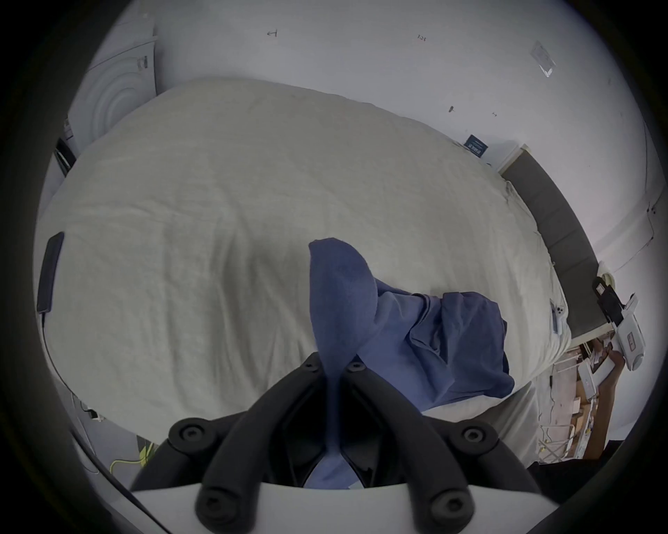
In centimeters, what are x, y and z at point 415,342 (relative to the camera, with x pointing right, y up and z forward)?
(10.6, -9.8, 23.2)

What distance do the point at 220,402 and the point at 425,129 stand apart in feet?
3.93

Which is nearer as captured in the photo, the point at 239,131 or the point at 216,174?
the point at 216,174

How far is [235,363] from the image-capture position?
184 millimetres

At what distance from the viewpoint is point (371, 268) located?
0.945ft

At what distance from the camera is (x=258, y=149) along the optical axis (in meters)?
0.33

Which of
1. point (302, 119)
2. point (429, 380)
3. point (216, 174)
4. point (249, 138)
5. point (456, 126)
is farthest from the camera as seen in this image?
point (456, 126)

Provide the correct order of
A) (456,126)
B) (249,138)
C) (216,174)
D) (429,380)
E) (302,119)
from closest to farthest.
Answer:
1. (429,380)
2. (216,174)
3. (249,138)
4. (302,119)
5. (456,126)

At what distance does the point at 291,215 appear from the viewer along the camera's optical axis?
0.29 m

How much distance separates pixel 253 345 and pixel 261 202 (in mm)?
206

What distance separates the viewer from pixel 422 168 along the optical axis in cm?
49.8

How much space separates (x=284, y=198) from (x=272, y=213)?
0.04 metres

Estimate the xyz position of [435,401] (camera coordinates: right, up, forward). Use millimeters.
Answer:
(133, -176, 199)

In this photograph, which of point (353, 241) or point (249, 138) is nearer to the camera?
point (353, 241)

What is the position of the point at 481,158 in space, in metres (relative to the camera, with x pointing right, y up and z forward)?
(1.007, 0.747, 0.967)

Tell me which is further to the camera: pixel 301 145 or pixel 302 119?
pixel 302 119

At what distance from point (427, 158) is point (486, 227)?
0.30 metres

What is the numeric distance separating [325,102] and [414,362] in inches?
33.53

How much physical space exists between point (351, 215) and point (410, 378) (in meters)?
0.26

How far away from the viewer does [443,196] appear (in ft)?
1.50

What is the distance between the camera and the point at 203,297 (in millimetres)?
200

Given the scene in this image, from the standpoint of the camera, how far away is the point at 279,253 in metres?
0.25

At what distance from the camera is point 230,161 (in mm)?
297
